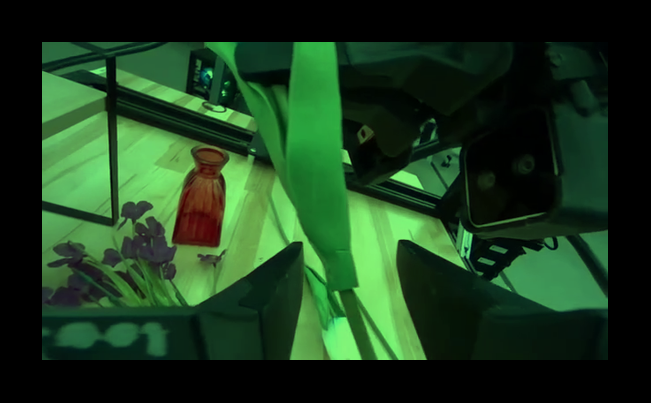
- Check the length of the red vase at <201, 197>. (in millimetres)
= 115
